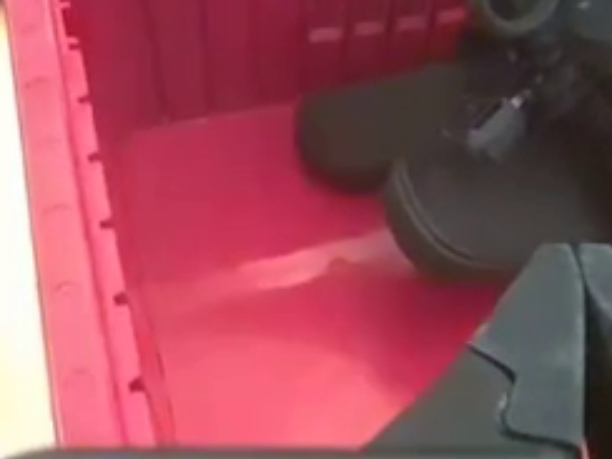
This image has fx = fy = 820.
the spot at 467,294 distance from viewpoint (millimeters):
515
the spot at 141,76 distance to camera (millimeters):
546
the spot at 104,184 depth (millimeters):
315
